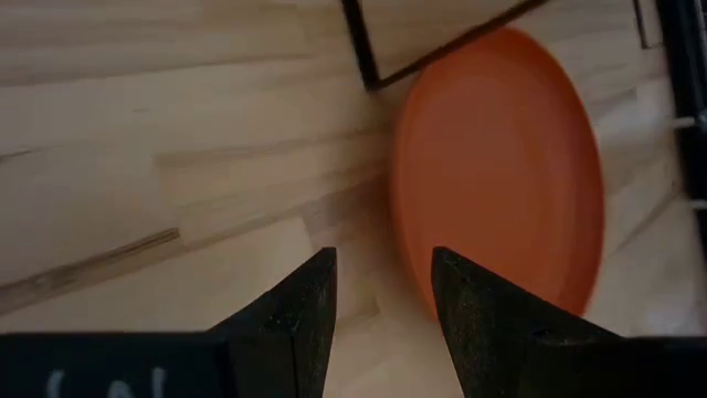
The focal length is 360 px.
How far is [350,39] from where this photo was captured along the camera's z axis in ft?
0.606

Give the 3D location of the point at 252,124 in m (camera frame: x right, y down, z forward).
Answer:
(-0.045, -0.034, 0.155)

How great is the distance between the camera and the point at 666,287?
40.6 centimetres

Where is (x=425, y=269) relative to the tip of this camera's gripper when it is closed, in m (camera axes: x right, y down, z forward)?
(0.026, 0.015, 0.073)

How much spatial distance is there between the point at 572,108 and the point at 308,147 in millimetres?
205

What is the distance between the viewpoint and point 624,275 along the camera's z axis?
348 millimetres

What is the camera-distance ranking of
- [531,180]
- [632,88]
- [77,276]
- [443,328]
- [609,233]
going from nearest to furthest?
1. [443,328]
2. [77,276]
3. [531,180]
4. [609,233]
5. [632,88]

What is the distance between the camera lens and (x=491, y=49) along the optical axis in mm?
217

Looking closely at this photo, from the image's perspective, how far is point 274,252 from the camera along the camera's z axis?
6.23 inches

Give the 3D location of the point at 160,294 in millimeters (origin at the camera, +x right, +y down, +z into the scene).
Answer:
(-73, 35, 134)

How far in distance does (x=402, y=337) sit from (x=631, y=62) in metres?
0.398

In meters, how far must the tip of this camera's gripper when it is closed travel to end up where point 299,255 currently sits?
0.066

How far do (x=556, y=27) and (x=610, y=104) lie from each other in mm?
109

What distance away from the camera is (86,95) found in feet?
0.408

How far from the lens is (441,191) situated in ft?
0.660

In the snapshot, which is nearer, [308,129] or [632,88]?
[308,129]

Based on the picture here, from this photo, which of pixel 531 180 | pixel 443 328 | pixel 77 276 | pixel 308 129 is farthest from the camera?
pixel 531 180

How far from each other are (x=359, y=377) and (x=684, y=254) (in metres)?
0.487

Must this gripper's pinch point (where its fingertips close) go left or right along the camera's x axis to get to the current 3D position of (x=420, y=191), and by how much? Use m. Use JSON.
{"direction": "right", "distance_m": 0.024}

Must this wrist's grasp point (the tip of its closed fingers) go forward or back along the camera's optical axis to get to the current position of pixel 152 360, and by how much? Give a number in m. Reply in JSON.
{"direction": "back", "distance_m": 0.075}

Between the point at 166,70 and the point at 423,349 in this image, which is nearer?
the point at 166,70

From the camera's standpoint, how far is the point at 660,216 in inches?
15.98

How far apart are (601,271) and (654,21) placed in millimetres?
323

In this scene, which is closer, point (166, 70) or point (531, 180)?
point (166, 70)

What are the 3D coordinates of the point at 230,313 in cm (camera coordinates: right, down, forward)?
(-5.2, 4.6, 14.7)

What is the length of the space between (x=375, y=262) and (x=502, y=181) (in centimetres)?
10.8

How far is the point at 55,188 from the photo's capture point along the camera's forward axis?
11.9cm
